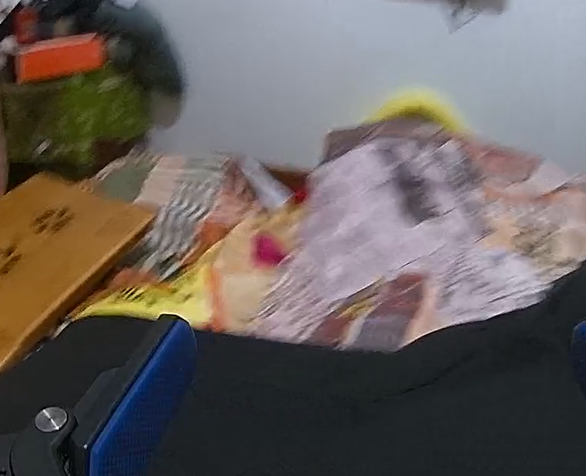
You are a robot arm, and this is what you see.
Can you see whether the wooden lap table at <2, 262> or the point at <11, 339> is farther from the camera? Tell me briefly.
The wooden lap table at <2, 262>, I'd say.
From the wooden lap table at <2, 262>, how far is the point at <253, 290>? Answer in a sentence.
My estimate is 426 mm.
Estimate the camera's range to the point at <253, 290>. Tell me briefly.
About 628 mm from the camera.
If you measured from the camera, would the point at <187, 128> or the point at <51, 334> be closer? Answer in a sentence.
The point at <51, 334> is closer to the camera.
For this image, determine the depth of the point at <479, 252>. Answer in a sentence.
I'd say 602 mm.
